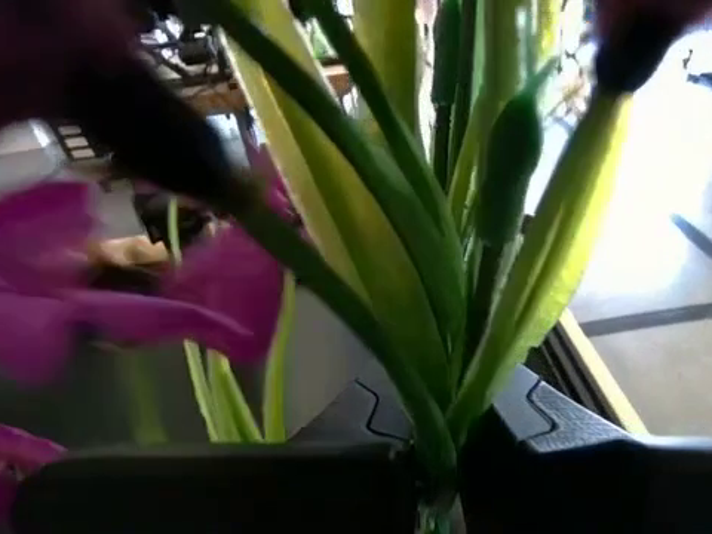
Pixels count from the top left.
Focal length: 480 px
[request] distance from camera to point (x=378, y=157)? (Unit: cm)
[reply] 7.2
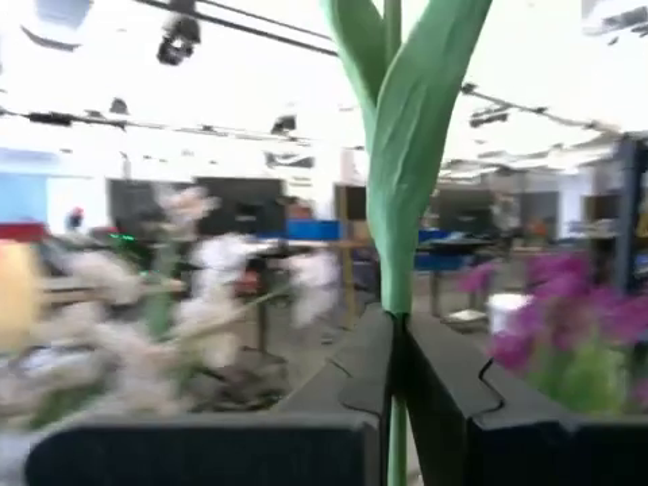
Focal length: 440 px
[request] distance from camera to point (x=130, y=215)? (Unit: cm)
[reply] 430.5
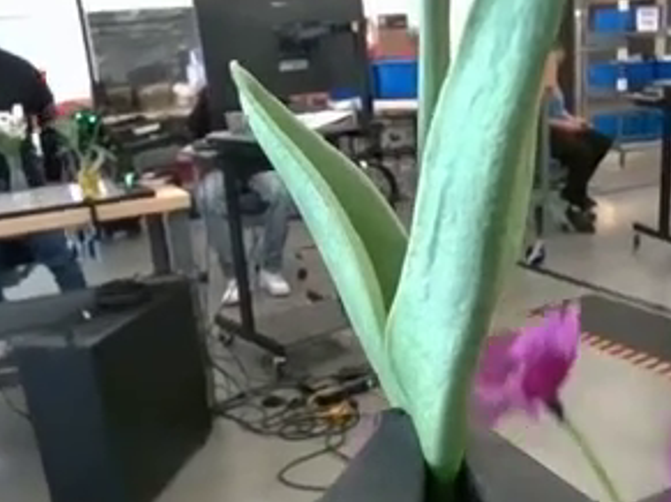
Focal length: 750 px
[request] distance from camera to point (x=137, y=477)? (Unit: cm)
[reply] 214.7
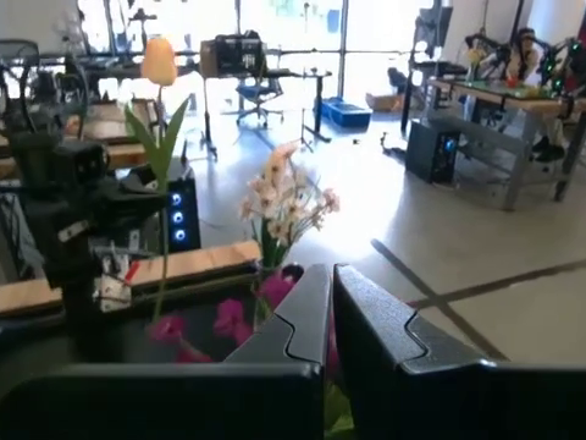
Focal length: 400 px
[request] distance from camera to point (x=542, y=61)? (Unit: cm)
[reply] 322.9
